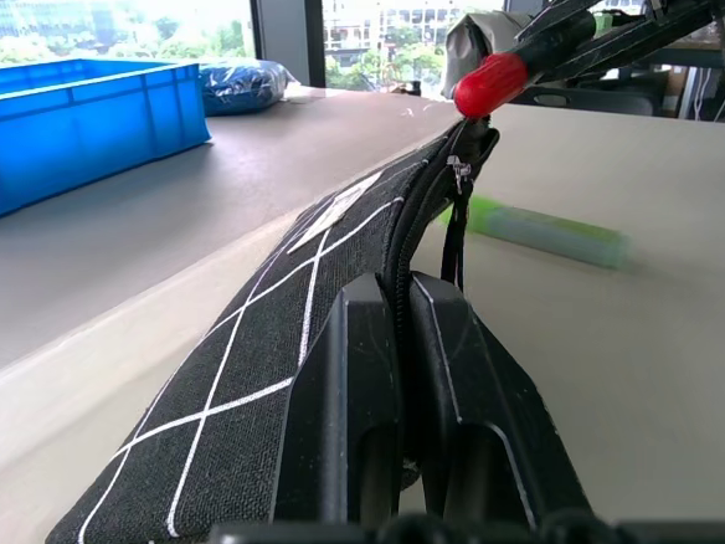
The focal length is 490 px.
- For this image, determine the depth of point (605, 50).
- Around 20.6 centimeters.
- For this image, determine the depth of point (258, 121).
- Around 61.6 centimeters.
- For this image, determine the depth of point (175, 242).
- Around 30.6 centimeters.
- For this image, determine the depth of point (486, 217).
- Around 30.5 centimeters.
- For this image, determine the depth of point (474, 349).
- Around 7.0 centimeters.
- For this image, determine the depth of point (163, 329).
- Around 22.4 centimeters.
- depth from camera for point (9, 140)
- The depth is 36.8 centimeters.
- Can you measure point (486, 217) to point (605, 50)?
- Just about 11.9 centimeters.
